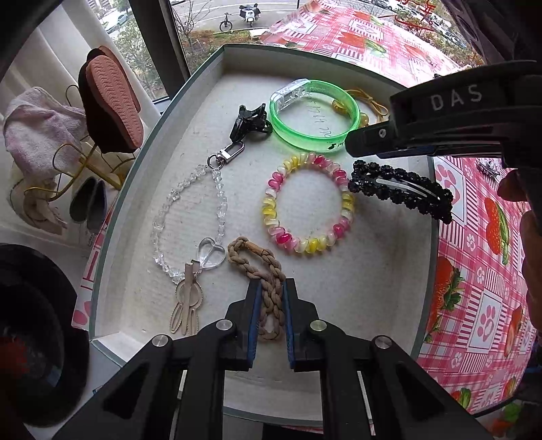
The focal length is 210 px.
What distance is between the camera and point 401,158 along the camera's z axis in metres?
0.159

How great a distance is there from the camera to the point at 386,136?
93 millimetres

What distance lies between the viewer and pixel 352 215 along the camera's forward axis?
0.460ft

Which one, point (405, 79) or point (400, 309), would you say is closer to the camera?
point (400, 309)

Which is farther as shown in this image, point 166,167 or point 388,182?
point 166,167

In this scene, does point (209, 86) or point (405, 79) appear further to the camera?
point (405, 79)

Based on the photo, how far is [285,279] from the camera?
4.60 inches

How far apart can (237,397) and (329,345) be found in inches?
3.39

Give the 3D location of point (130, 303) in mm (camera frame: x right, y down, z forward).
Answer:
(-107, 54, 123)

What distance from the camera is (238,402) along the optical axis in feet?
0.311

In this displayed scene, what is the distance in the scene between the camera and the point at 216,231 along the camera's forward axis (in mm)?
137

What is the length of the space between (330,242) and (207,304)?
89 mm

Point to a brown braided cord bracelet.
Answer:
(261, 271)

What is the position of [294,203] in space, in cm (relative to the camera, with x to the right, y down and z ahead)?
(1.4, -1.9, 14.2)

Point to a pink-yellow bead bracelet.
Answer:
(271, 206)

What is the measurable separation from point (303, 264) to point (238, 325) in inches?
2.65

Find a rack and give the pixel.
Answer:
(83, 160)

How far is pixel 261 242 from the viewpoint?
135 mm

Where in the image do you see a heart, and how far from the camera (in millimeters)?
(217,190), 144 millimeters

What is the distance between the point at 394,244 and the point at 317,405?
13.1cm

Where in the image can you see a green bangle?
[315, 118]

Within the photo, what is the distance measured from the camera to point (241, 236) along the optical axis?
5.36 inches

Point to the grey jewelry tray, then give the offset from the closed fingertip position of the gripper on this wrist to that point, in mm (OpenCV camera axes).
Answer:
[142, 162], offset (-91, -83, -10)
